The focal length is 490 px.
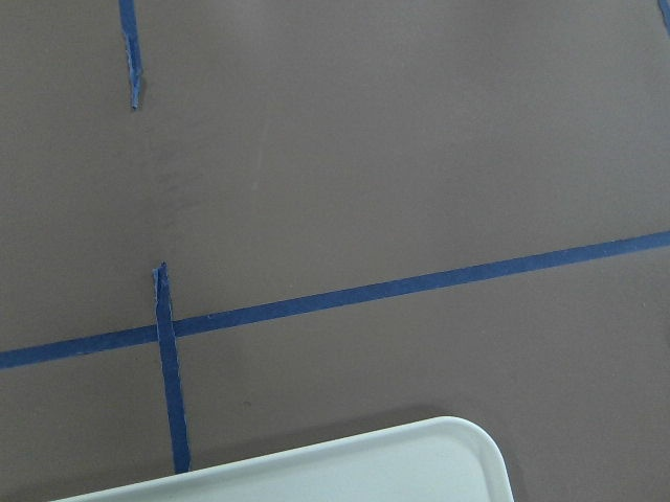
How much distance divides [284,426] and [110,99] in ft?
0.782

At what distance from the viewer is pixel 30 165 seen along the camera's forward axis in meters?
0.308

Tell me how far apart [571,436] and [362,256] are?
0.170 metres

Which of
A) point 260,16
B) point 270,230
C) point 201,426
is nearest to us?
point 201,426

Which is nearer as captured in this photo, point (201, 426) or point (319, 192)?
point (201, 426)

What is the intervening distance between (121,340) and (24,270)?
0.074m

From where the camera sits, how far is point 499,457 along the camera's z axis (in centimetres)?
28.5

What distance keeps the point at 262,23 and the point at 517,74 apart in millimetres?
186

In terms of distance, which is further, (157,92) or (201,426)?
(157,92)

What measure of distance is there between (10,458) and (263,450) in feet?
0.463

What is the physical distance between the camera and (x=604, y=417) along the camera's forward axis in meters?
0.304

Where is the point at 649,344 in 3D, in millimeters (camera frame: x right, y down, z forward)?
(205, 59, 317)

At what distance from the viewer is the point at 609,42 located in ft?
1.195

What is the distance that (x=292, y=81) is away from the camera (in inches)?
13.22

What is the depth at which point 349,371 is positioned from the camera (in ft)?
0.976

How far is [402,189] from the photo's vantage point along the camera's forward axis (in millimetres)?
326

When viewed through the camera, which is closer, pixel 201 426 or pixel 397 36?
pixel 201 426

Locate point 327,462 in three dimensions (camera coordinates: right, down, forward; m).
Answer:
(-0.005, 0.122, 0.283)

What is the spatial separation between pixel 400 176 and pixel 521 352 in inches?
5.46

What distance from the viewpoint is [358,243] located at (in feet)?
1.035

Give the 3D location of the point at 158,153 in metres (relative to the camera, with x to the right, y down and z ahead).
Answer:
(-0.115, -0.066, 0.317)

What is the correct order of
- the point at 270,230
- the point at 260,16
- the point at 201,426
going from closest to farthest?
the point at 201,426, the point at 270,230, the point at 260,16

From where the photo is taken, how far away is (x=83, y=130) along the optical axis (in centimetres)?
31.6
